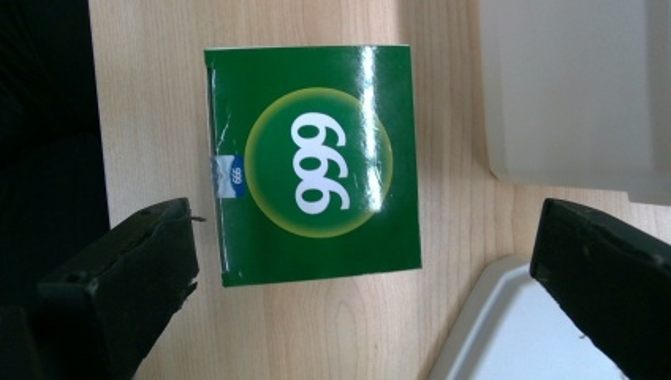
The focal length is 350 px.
- What distance separates the spot at pixel column 489, row 155 from the camera (cm)?
- 20.5 centimeters.
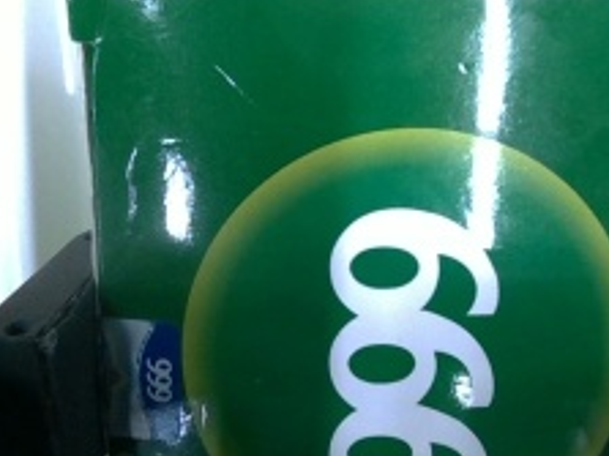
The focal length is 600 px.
- What distance separates the spot at pixel column 211, row 170 from the camera (cm)?
- 7.3 centimeters.
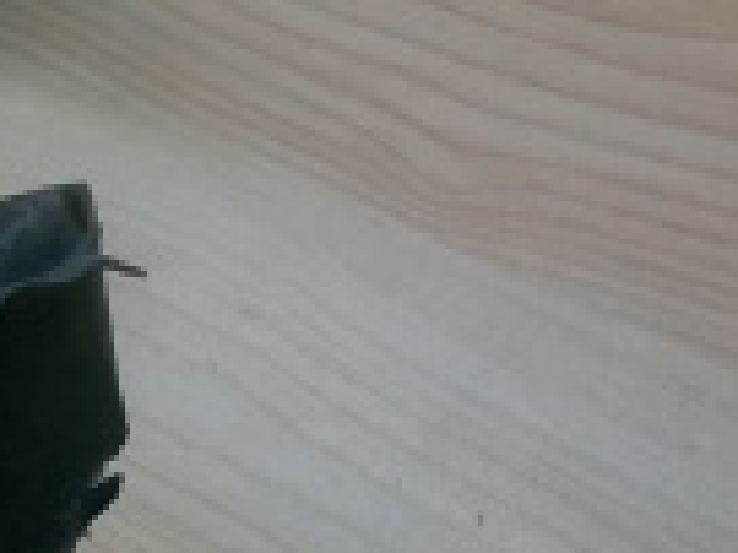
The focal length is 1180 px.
- What distance separates the spot at pixel column 572, row 252 from the camera (cm)?
- 19.7 centimeters.
